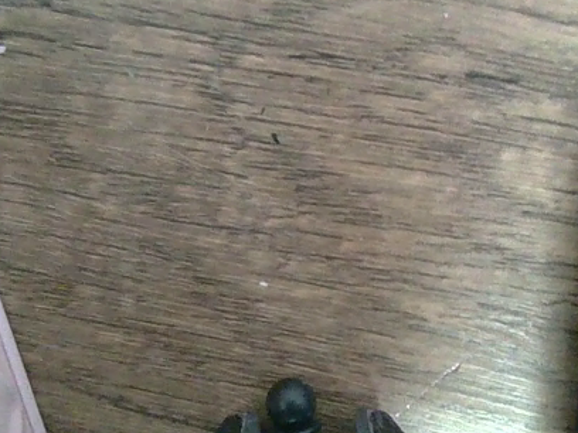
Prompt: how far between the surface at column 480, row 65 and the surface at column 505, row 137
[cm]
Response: about 1.2 cm

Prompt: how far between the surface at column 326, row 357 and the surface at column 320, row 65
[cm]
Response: about 4.7 cm

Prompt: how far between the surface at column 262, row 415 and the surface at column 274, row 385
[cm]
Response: about 0.6 cm

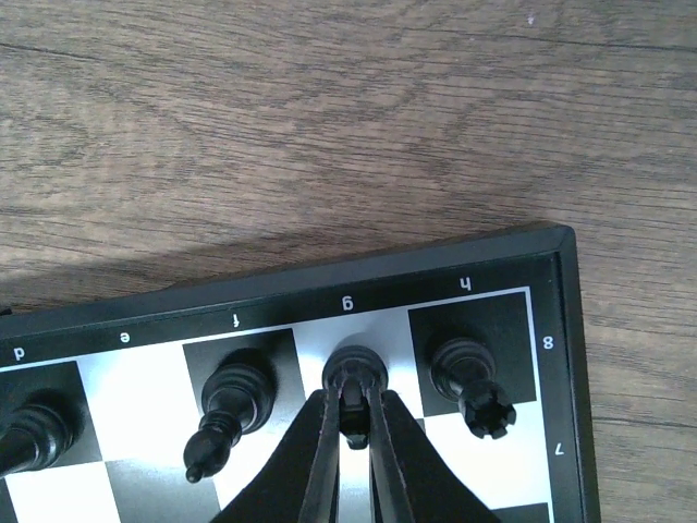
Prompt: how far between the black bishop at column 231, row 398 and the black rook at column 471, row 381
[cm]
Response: about 6.0 cm

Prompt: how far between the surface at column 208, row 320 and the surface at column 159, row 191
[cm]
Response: about 4.4 cm

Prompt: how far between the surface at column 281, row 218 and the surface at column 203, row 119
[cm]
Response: about 3.7 cm

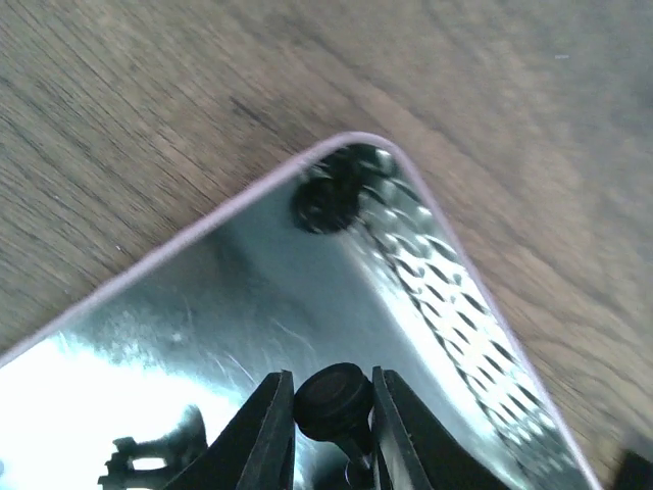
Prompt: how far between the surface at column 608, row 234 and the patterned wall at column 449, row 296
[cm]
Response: about 11.2 cm

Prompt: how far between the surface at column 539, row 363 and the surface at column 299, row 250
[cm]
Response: about 11.7 cm

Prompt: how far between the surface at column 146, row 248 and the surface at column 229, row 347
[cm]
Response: about 3.9 cm

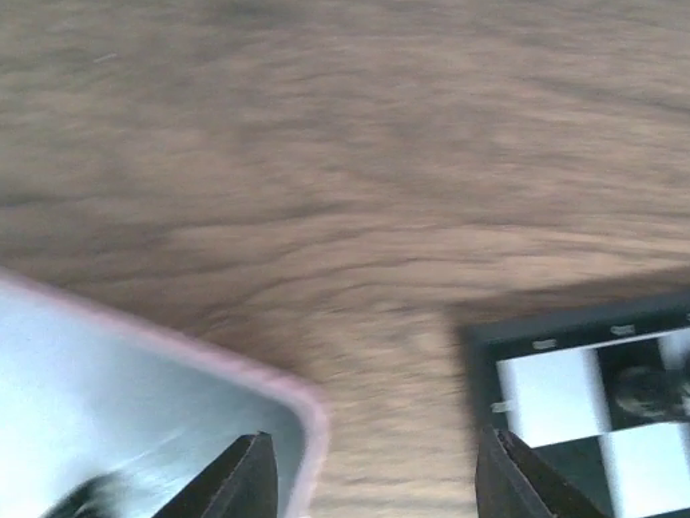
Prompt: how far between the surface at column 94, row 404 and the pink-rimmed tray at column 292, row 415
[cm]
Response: about 7.4 cm

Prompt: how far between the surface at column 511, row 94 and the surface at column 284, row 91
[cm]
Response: about 9.8 cm

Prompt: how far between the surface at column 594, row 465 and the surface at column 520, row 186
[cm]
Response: about 11.3 cm

